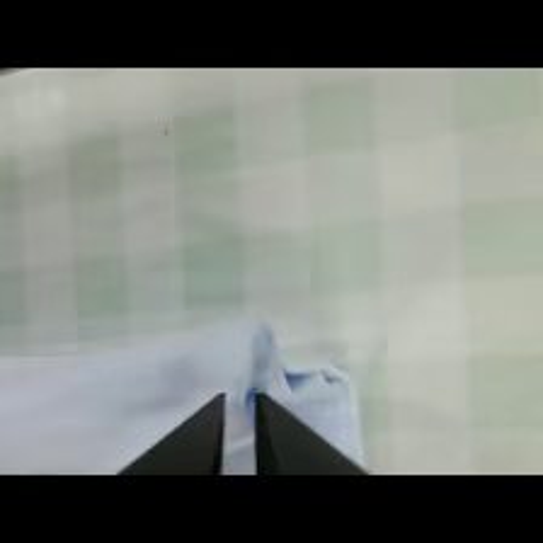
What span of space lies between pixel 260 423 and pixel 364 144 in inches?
7.14

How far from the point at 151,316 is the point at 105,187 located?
3.42 inches

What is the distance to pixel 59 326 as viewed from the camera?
364 mm

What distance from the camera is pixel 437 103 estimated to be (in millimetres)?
285

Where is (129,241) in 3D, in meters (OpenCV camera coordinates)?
(-0.066, -0.038, 0.345)

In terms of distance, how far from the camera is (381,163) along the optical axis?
29.4 centimetres

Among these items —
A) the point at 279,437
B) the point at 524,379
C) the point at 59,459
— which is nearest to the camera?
the point at 279,437

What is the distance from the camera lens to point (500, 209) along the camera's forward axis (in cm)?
27.4

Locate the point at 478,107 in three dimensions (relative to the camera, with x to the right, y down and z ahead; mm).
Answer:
(121, -97, 279)

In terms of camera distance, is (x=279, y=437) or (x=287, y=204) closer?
(x=279, y=437)

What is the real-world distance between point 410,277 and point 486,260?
0.036m

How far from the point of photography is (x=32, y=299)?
37.1 cm

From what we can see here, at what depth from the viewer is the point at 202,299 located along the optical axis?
12.93 inches

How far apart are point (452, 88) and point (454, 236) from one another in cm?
7.5

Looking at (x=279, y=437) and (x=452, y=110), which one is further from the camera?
(x=452, y=110)

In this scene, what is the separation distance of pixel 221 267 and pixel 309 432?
178 mm

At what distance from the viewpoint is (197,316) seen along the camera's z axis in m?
0.330

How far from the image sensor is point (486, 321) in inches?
10.88

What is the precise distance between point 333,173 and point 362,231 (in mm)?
36

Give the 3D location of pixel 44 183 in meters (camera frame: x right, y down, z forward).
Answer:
(-0.126, -0.079, 0.368)

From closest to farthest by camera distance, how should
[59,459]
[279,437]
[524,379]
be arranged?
[279,437]
[524,379]
[59,459]

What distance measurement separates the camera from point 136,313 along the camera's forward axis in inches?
13.57

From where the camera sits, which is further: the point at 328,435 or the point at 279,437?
the point at 328,435
